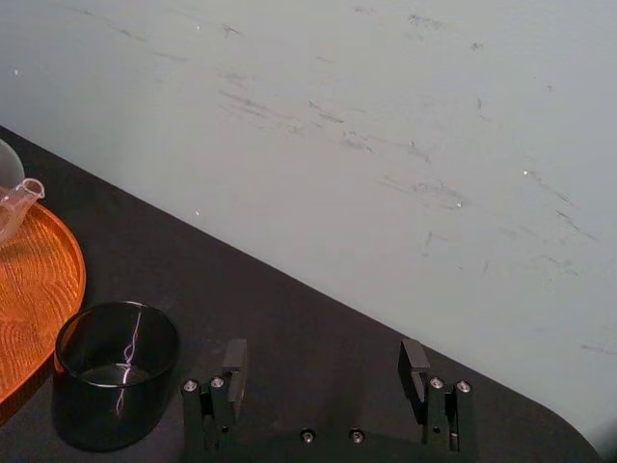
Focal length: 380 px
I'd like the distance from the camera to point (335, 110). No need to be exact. 365 mm
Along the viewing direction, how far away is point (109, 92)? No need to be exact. 440 mm
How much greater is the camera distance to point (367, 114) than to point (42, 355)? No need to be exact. 106 mm
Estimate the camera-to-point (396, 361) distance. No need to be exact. 379 mm
